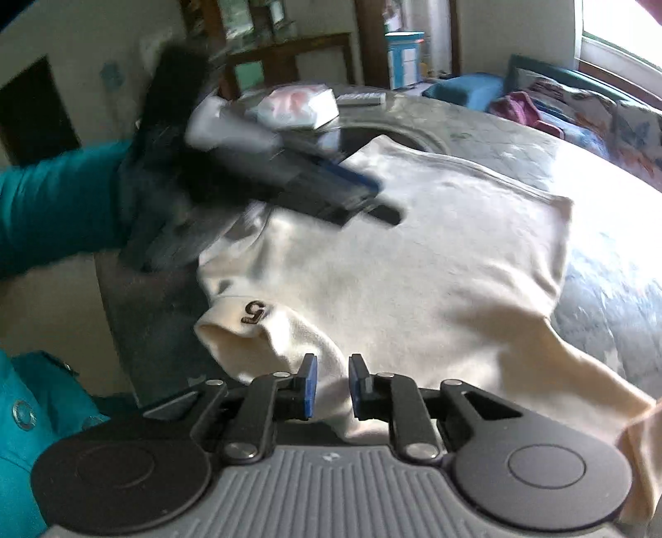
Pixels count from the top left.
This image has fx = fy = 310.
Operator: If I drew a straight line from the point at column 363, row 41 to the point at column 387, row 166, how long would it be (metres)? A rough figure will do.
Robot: Roughly 2.37 m.
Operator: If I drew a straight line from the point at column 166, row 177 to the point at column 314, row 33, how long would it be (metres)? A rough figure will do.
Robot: Roughly 2.85 m.
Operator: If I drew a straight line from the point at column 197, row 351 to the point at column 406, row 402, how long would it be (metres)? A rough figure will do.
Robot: Roughly 0.19 m.
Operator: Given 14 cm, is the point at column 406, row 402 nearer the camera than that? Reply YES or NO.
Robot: YES.
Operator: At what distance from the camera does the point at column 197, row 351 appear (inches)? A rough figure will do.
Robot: Roughly 9 in.
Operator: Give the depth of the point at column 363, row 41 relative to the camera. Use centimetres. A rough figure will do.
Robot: Roughly 187 cm.
